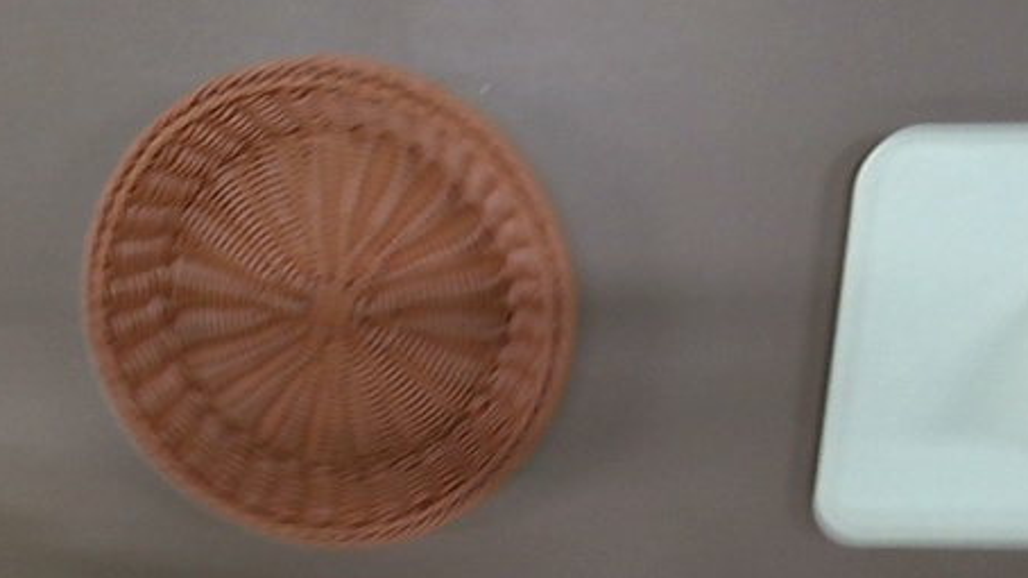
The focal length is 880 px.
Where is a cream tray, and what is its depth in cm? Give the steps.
Pixel: (947, 332)
Edge pixels: (981, 125), (981, 547)
Size in the image = 547 − 125 = 422 px
Actual size ≈ 27.5 cm
Distance from the camera = focal length × actual size / size in the image = 880 × 27.5 / 422 = 57.3 cm
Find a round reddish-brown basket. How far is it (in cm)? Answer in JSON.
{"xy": [329, 298], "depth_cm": 56.1}
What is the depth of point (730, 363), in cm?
56.8
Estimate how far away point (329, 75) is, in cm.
47.5
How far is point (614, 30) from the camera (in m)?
0.513
